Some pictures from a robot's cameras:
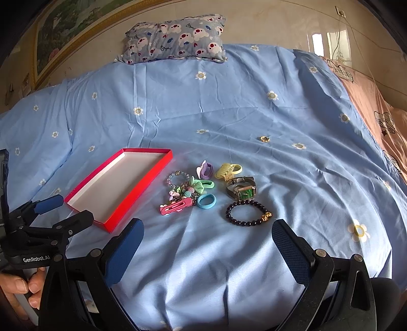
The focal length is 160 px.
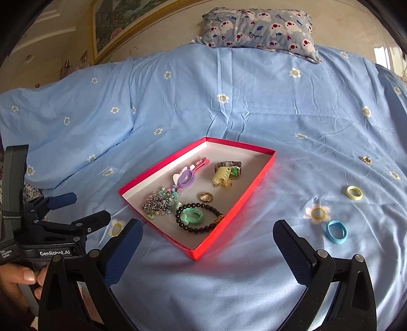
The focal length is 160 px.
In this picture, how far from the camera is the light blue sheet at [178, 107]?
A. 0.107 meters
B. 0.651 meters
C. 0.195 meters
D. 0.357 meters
B
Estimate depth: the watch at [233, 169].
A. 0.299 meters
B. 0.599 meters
A
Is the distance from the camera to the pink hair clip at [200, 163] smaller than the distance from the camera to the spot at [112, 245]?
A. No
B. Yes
A
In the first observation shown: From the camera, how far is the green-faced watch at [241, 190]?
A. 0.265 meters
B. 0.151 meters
A
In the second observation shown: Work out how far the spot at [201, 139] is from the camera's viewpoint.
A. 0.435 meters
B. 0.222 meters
A
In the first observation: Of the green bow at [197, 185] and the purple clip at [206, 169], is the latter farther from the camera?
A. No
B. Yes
B
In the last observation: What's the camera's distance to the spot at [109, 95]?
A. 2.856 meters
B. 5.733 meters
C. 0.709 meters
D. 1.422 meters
C
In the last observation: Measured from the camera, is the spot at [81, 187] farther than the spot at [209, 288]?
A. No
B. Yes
B
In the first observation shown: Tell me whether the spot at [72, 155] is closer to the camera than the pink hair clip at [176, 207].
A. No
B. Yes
A
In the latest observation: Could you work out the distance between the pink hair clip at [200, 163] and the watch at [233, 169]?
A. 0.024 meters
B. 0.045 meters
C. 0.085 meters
C
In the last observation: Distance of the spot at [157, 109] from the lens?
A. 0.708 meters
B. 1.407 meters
A
